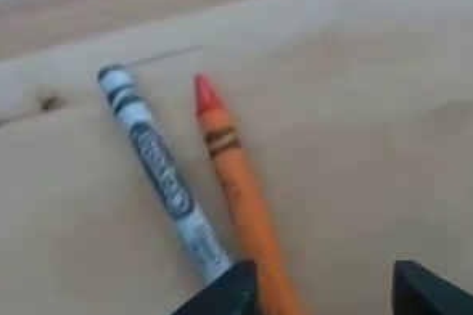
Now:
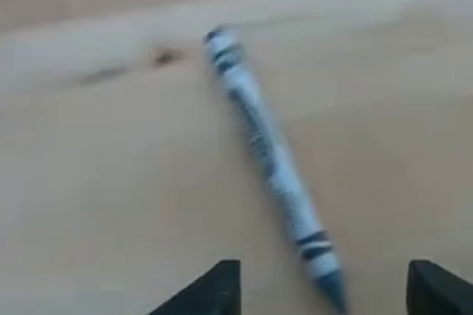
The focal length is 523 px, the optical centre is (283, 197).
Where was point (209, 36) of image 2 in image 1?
[101, 74]
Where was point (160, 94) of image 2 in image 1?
[50, 141]
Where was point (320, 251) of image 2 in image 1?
hidden
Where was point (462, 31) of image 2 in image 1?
[368, 48]
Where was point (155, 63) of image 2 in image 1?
[44, 109]
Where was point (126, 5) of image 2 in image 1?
[12, 50]
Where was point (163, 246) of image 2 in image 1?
[59, 310]
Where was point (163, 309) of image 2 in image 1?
on the gripper
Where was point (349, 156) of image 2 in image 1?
[257, 193]
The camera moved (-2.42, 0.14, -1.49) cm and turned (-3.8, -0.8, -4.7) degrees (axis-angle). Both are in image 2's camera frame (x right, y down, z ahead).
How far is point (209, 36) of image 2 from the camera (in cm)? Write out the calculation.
Same point in image 1: (101, 74)
Lens distortion: small
With the camera's turn undone = (101, 74) rotated by (3.8, 0.8, 4.7) degrees = (118, 23)
Disparity in x = 118 - 209 = -91 px
Pixels from centre = 118 - 283 = -165 px
Depth = (focal length * move right - pixels from centre * move ahead) / disparity = (523 * (-2.42) - (-165) * (-1.49)) / (-91) = (-1265.66 - 245.85) / (-91) = -1511.51 / (-91) = 16.6 cm
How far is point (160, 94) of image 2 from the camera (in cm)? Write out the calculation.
Same point in image 1: (50, 141)
Lens distortion: small
With the camera's turn undone = (50, 141) rotated by (3.8, 0.8, 4.7) degrees = (63, 87)
Disparity in x = 63 - 160 = -97 px
Pixels from centre = 63 - 283 = -220 px
Depth = (focal length * move right - pixels from centre * move ahead) / disparity = (523 * (-2.42) - (-220) * (-1.49)) / (-97) = (-1265.66 - 327.8) / (-97) = -1593.46 / (-97) = 16.4 cm
